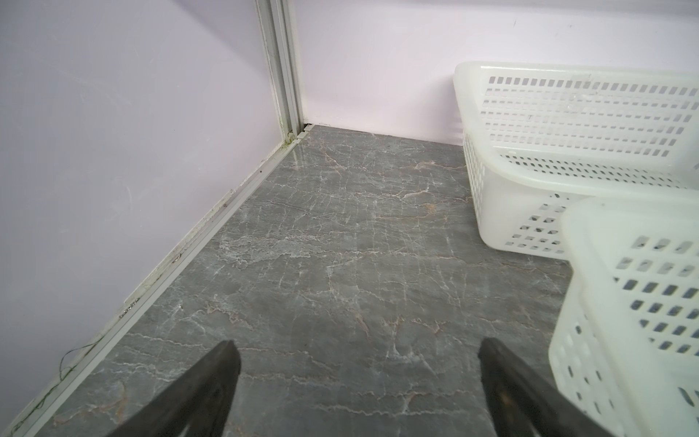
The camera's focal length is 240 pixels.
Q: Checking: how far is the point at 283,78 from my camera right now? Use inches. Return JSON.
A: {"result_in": 16.6}
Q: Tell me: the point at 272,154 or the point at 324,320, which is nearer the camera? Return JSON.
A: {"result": "point at 324,320"}
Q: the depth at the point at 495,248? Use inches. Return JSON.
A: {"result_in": 9.2}
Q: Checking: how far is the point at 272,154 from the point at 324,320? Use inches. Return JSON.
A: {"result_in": 12.5}
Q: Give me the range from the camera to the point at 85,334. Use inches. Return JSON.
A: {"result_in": 8.6}
